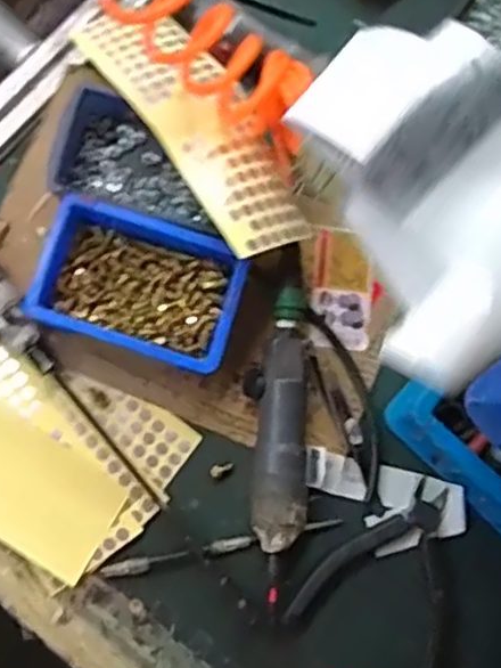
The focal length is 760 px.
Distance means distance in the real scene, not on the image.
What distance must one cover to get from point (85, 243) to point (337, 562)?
1.010ft

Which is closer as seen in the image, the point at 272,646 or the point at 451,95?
the point at 451,95

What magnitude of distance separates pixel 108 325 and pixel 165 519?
0.507ft

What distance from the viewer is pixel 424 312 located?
300mm

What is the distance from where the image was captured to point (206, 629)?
0.582m

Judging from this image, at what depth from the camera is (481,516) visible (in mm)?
607

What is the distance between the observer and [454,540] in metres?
0.603

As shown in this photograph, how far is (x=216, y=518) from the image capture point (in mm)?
590

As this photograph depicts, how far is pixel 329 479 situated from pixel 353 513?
0.039 m

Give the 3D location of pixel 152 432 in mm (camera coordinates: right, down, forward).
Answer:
(-78, 78, 598)

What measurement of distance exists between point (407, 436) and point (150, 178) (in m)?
0.288

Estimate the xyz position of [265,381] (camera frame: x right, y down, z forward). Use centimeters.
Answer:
(1.1, 3.5, 57.9)

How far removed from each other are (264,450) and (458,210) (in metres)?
0.306

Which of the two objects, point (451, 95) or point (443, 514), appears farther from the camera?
point (443, 514)

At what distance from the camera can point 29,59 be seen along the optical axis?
0.645 m

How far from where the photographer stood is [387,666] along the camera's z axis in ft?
1.923

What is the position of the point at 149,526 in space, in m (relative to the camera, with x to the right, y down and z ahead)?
(-0.078, 0.147, 0.583)

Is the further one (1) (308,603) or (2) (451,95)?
(1) (308,603)

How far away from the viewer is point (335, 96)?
12.51 inches

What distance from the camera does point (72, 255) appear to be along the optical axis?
579 millimetres

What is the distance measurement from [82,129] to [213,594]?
0.376 meters
